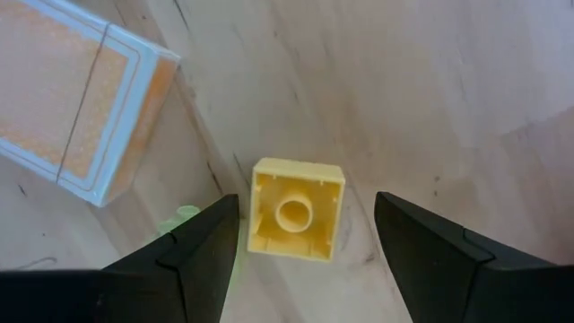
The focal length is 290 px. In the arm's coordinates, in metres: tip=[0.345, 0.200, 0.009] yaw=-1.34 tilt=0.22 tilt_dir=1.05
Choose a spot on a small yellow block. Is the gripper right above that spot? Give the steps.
Small yellow block: at (296, 211)
Going straight down, the gripper lands at: (313, 209)
Gap right in the image ~ -0.006 m
Gap up in the image ~ 0.000 m
Image right, in the arm's axes = (cos(yaw), sin(yaw)) = (cos(-1.34), sin(-1.34)) = (0.229, -0.973)
Image up, in the arm's axes = (-sin(yaw), cos(yaw)) = (0.973, 0.229)
Move = gap right * image right + gap up * image up = -0.006 * (0.229, -0.973) + 0.000 * (0.973, 0.229) = (-0.001, 0.006) m
Target = tip + move = (0.345, 0.200) + (-0.001, 0.006) = (0.344, 0.206) m
Length of the move = sqrt((-0.001)**2 + 0.006**2) = 0.006 m
Lined up (within 0.02 m)? 0.006 < 0.02, so yes
